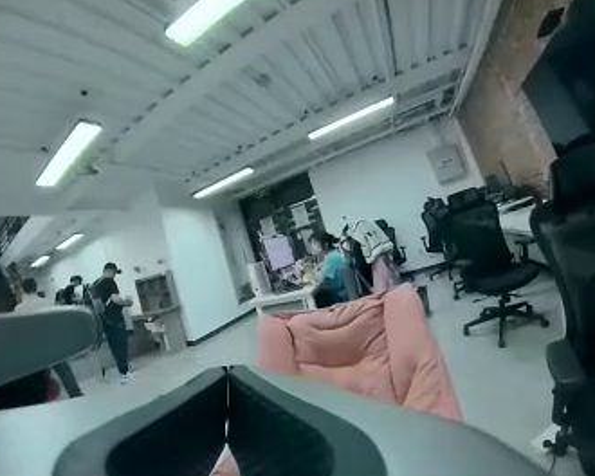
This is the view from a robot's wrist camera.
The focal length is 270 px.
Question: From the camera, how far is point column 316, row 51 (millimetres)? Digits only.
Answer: 2473

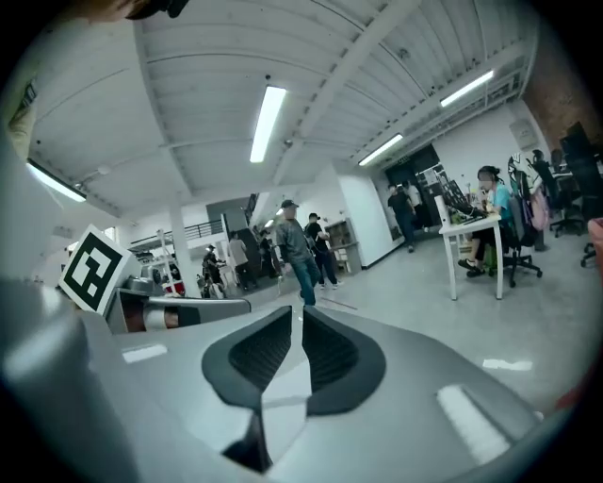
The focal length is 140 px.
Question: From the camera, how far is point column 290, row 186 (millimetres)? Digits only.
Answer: 3867

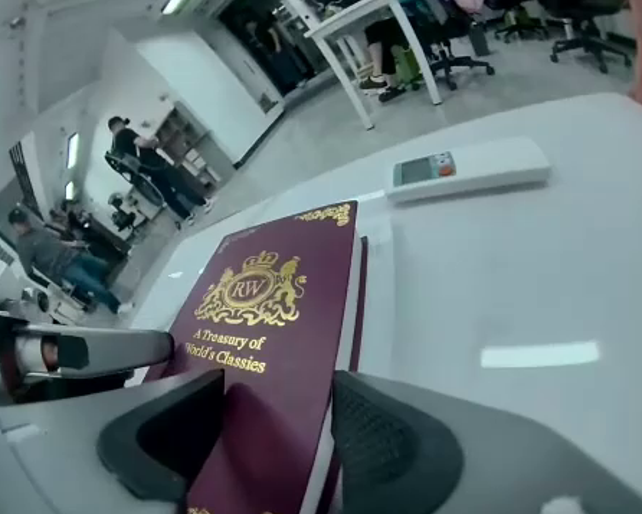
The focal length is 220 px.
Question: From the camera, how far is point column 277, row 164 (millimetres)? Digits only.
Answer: 2071

